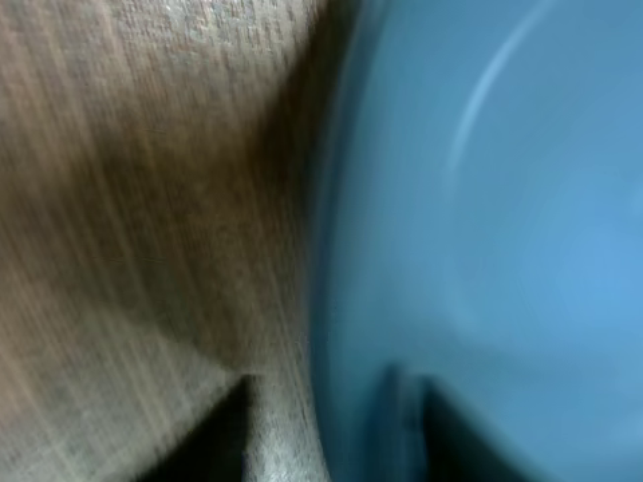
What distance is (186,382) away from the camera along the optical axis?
0.337 ft

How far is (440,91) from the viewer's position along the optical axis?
87 millimetres

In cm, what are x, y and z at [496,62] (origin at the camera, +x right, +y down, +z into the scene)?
(3.6, -3.6, 8.6)

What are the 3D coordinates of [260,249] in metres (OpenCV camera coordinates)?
(-0.013, 0.002, 0.097)

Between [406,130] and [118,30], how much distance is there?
56 mm

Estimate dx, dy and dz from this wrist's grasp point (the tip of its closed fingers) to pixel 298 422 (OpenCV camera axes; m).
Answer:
(-0.009, 0.014, 0.020)

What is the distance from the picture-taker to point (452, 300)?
0.331 feet

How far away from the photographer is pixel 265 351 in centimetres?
10.5

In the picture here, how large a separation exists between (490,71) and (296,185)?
0.151 ft

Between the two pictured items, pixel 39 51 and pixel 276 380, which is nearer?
pixel 39 51

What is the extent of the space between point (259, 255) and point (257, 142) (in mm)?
25

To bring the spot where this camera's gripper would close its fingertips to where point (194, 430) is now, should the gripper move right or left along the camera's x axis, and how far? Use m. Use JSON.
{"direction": "left", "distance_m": 0.023}

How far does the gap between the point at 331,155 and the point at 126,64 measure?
0.135ft

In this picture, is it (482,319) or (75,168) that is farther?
(482,319)

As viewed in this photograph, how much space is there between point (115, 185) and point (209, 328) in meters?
0.037

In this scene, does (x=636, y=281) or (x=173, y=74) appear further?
(x=636, y=281)

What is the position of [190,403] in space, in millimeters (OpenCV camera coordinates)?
(-31, 39, 105)

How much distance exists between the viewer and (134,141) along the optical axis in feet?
0.276

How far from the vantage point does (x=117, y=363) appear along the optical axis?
9.7 cm

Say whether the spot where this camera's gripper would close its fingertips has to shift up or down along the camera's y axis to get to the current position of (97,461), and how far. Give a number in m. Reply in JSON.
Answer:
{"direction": "down", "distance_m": 0.018}

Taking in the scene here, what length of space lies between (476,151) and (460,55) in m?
0.020

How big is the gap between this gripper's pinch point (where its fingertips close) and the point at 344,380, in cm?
1.0

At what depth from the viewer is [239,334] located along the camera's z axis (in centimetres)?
10.2

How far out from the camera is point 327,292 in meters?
0.099

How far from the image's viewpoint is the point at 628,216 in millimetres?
104
